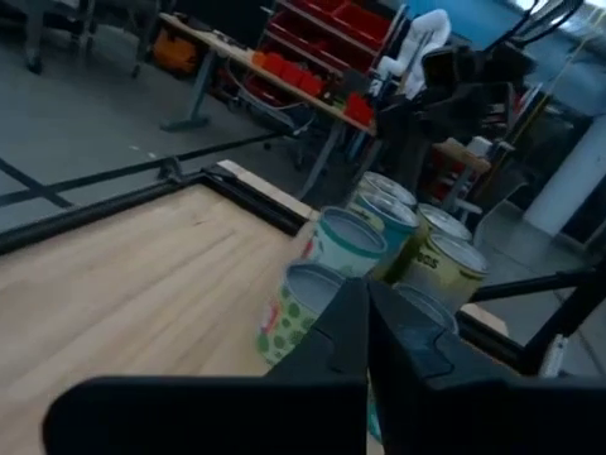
- gripper aperture needed for the cans?
Options: 0.013 m | 0.059 m | 0.028 m
- 0.059 m
- What depth does the camera see the cans at?
Options: 0.317 m | 0.482 m
- 0.317 m
